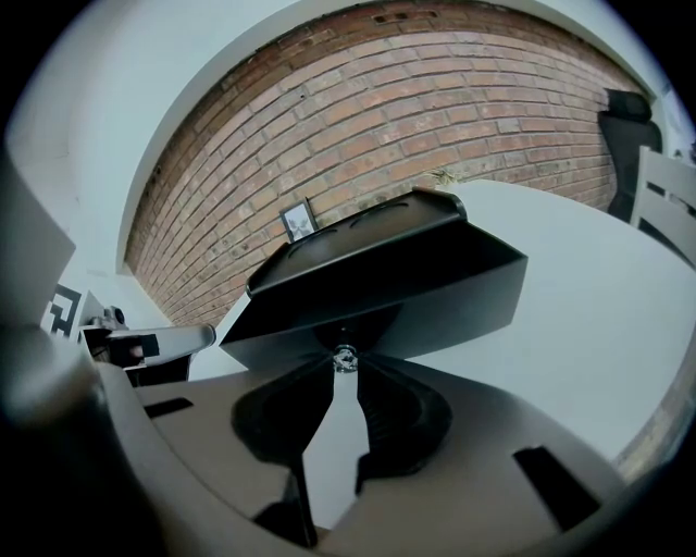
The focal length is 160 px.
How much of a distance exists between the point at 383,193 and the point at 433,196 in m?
0.363

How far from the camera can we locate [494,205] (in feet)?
0.787

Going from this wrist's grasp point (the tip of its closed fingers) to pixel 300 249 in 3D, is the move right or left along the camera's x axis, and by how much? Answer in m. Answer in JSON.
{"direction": "left", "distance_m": 0.062}

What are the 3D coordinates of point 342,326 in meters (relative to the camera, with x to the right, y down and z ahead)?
(-0.005, 0.036, 0.112)

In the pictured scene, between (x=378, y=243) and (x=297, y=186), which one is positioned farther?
(x=297, y=186)

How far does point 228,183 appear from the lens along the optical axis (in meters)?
0.473

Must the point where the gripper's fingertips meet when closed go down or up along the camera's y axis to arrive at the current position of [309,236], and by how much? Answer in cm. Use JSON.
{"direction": "up", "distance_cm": 11.8}

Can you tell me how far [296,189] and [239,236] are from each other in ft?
1.031

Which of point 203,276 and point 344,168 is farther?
point 203,276

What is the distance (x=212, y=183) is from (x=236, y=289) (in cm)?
51.0

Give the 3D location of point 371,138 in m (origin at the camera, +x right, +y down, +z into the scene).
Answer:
(0.063, -0.396, 0.392)

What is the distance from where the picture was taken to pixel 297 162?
44.0cm

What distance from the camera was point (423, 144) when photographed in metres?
0.384

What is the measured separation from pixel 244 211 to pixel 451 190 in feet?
2.185

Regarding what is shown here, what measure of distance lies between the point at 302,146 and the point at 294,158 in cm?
4.6

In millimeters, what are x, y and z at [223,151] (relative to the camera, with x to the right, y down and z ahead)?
(-446, -437, 410)

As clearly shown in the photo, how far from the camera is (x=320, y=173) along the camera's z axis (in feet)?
1.496

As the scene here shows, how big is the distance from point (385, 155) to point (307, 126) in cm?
25.0

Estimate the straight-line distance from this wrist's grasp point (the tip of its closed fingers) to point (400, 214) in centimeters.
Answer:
14.9

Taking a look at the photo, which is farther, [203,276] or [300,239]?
[203,276]

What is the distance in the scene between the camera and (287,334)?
0.118 m

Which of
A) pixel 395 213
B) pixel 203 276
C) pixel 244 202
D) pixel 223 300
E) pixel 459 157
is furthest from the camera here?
pixel 223 300

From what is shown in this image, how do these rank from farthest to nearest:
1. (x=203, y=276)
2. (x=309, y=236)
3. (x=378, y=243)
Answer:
(x=203, y=276) > (x=309, y=236) > (x=378, y=243)

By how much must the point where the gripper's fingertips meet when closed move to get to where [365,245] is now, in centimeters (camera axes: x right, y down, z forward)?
(2.2, -8.0, 3.7)

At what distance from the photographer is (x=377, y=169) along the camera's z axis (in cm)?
43.9

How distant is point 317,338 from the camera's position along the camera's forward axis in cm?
11.7

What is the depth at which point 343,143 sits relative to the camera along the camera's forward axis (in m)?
0.404
